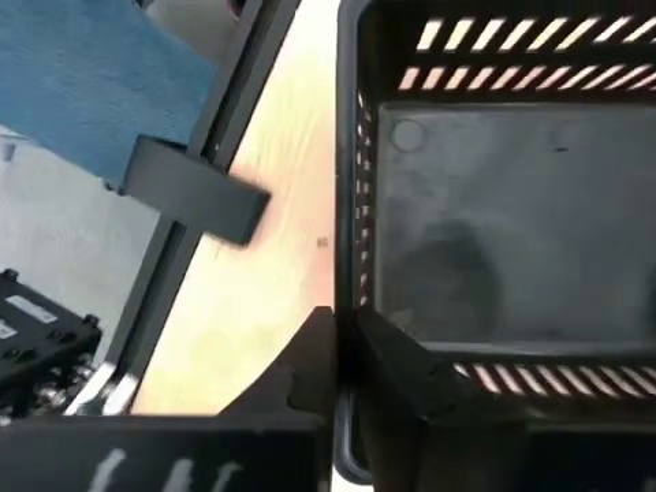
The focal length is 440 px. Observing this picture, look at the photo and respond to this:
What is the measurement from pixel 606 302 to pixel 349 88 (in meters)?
0.12

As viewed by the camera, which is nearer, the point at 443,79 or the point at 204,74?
the point at 443,79

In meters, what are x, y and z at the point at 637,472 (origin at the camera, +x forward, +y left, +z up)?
(0.037, -0.025, -0.018)

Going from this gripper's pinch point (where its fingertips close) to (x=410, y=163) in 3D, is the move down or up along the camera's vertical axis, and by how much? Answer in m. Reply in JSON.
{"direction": "up", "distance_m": 0.048}

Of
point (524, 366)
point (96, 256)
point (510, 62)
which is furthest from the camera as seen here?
point (96, 256)

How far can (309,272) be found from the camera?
16.9cm

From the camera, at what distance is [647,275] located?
159 millimetres

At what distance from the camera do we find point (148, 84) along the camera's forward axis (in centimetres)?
35.9

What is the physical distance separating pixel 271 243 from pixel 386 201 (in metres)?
0.05

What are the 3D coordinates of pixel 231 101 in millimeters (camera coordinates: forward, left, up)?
(165, 37, 55)

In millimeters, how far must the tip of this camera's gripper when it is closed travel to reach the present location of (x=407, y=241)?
62

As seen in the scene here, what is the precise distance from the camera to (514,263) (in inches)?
6.33

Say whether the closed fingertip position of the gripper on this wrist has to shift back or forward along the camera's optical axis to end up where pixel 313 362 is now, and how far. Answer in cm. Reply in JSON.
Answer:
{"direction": "back", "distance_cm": 3.6}

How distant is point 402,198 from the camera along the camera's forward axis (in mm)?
160

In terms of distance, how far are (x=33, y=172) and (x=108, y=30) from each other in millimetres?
819

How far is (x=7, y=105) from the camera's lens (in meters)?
0.36

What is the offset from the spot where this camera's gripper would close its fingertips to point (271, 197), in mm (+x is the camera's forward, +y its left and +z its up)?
(58, 24, 38)

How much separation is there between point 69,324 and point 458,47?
346mm

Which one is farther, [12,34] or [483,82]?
[12,34]

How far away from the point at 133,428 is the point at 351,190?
0.241ft

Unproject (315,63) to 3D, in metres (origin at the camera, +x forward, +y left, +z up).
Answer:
(0.160, 0.005, 0.066)

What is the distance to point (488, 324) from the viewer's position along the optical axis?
0.536 feet

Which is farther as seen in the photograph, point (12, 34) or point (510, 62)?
point (12, 34)

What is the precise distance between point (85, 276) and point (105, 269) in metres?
0.06

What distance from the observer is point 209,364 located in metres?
0.18

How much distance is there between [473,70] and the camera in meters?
0.14

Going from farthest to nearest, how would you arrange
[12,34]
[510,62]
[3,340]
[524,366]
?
[12,34]
[3,340]
[524,366]
[510,62]
